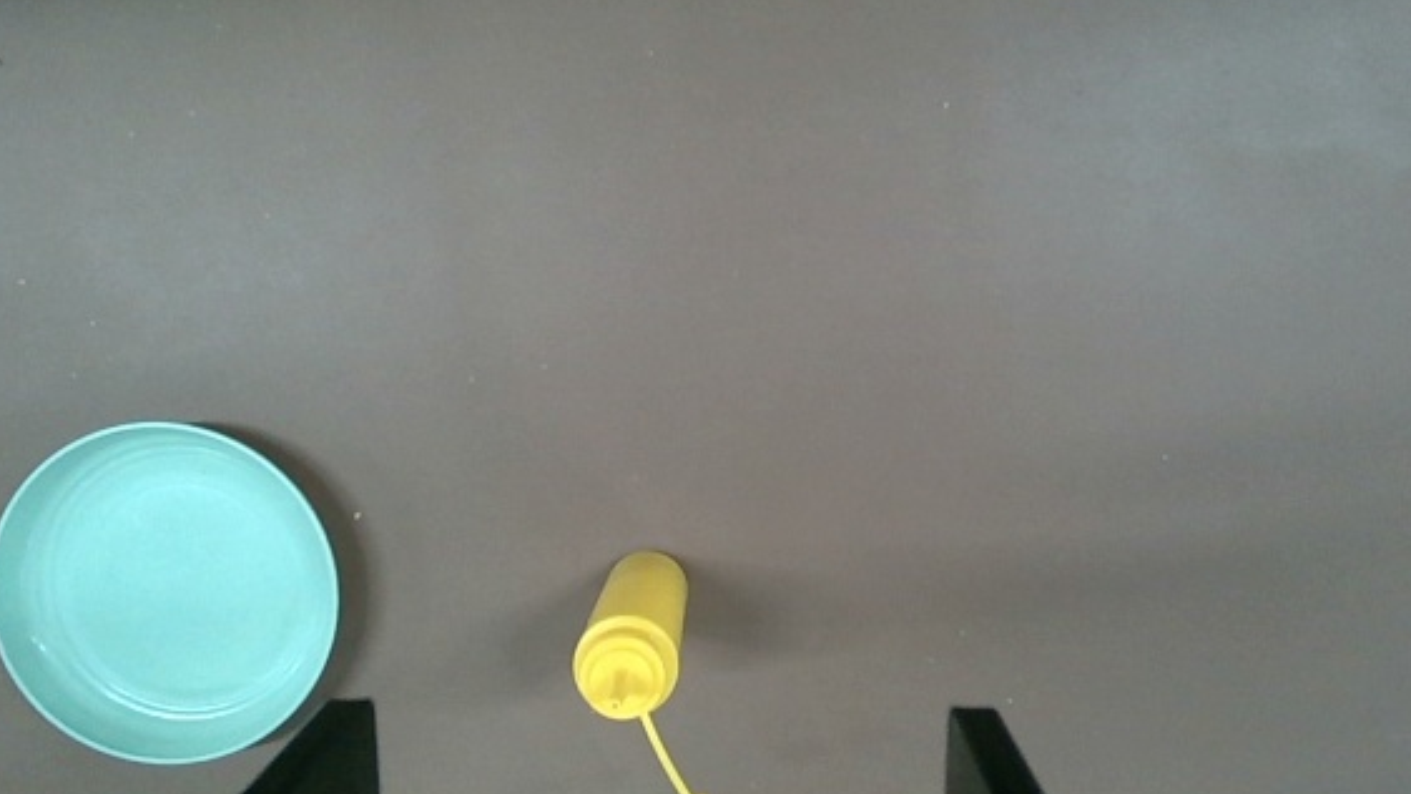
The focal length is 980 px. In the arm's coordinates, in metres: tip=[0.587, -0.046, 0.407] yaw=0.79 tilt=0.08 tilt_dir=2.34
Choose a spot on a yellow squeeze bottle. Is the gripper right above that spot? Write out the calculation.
Yellow squeeze bottle: at (623, 664)
Spot straight below the gripper: (709, 451)
Offset right in the image ≈ -0.036 m
Offset up in the image ≈ -0.078 m
Image right, in the arm's axes = (cos(yaw), sin(yaw)) = (cos(0.79), sin(0.79)) = (0.704, 0.710)
Image up, in the arm's axes = (-sin(yaw), cos(yaw)) = (-0.710, 0.704)
Move = offset right × image right + offset up × image up = -0.036 × (0.704, 0.710) + (-0.078) × (-0.710, 0.704) = (0.030, -0.080) m
Goal = tip + move = (0.587, -0.046) + (0.030, -0.080) = (0.617, -0.126) m
Length of the move = √(0.030² + (-0.080)²) = 0.085 m
Lined up (within 0.02 m)? 0.085 ≥ 0.02, so no
